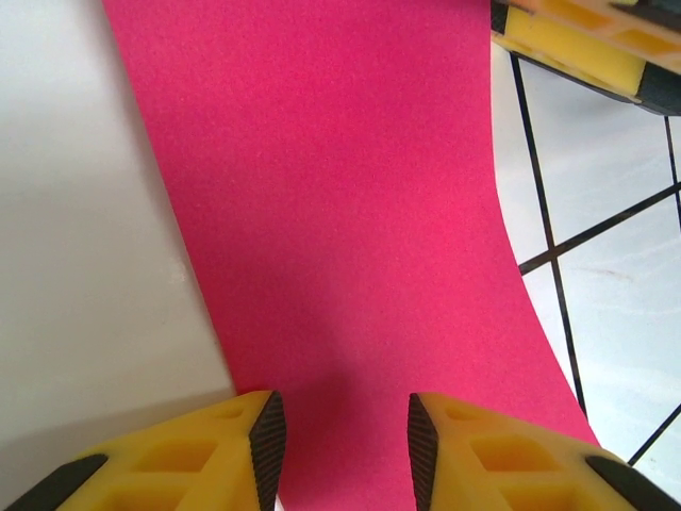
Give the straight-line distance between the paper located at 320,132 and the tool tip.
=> It measures 65 millimetres.
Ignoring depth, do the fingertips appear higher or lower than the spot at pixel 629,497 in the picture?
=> In the picture, the fingertips appear higher than the spot at pixel 629,497.
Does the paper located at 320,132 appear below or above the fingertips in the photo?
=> The paper located at 320,132 appears above the fingertips in the photo.
